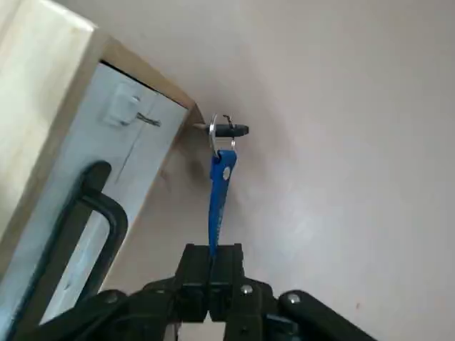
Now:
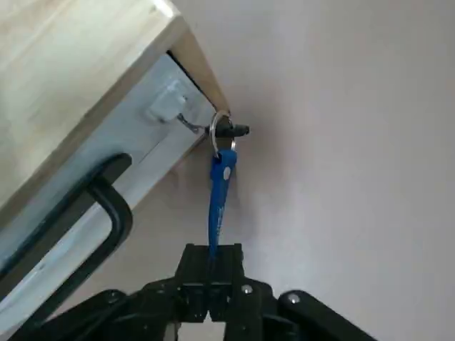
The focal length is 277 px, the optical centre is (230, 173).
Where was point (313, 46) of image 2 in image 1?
[252, 21]
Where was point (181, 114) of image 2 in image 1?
[139, 114]
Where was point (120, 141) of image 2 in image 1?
[92, 149]
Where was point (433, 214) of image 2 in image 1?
[409, 139]
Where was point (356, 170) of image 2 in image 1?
[327, 121]
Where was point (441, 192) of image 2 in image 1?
[410, 117]
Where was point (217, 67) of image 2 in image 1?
[173, 68]
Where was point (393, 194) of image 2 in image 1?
[367, 133]
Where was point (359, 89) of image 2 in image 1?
[306, 47]
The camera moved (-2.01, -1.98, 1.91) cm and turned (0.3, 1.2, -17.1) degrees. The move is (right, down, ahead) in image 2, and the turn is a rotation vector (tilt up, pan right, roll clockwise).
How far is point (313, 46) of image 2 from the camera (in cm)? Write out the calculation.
Same point in image 1: (252, 21)
Lens distortion: small
Without the rotation = (252, 21) rotated by (-0.3, -1.2, 17.1) degrees = (289, 36)
Parallax in x = 289 - 313 = -24 px
Pixels from centre = 289 - 230 = 59 px
Depth = (focal length × move right - pixels from centre × move ahead) / parallax = (277 × (-2.01) - 59 × 1.91) / (-24) = (-556.77 - 112.69) / (-24) = -669.46 / (-24) = 27.9 cm
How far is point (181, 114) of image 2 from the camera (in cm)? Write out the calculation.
Same point in image 1: (139, 114)
Lens distortion: small
Without the rotation = (139, 114) rotated by (-0.3, -1.2, 17.1) degrees = (154, 90)
Parallax in x = 154 - 181 = -27 px
Pixels from centre = 154 - 230 = -76 px
Depth = (focal length × move right - pixels from centre × move ahead) / parallax = (277 × (-2.01) - (-76) × 1.91) / (-27) = (-556.77 - (-145.16)) / (-27) = -411.61 / (-27) = 15.2 cm
